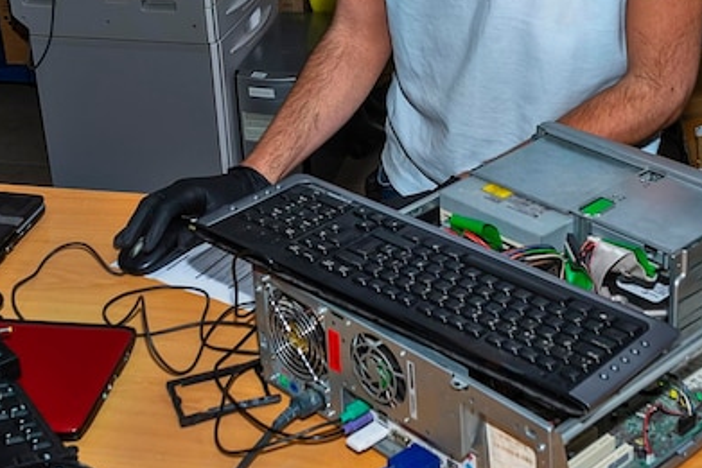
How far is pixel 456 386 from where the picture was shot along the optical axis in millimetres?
1059

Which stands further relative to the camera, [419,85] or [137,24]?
[137,24]

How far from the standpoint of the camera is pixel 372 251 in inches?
46.2

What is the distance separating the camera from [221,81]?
312cm

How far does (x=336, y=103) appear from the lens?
5.82 feet

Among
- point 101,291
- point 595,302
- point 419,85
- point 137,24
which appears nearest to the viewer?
point 595,302

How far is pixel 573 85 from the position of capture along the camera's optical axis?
1.66m

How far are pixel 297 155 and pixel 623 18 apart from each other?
0.42 metres

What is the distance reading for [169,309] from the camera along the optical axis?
146 cm

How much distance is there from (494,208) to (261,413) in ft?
0.93

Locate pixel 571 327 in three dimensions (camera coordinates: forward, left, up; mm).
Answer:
(1051, -166, -70)

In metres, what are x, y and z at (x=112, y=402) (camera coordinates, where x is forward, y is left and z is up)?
(1.31, 0.23, -0.16)

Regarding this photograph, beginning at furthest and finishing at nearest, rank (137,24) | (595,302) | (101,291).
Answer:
1. (137,24)
2. (101,291)
3. (595,302)

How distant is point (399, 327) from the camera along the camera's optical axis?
1092 mm

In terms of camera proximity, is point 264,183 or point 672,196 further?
point 264,183

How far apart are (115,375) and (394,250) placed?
336 mm

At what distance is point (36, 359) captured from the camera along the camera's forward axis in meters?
1.35

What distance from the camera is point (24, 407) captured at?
49.0 inches

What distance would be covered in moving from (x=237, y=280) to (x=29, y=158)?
244 cm

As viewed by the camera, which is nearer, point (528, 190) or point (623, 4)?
point (528, 190)

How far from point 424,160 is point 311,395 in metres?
0.64

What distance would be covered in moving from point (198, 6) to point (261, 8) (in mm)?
358

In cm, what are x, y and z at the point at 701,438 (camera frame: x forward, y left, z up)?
(119, -30, -17)
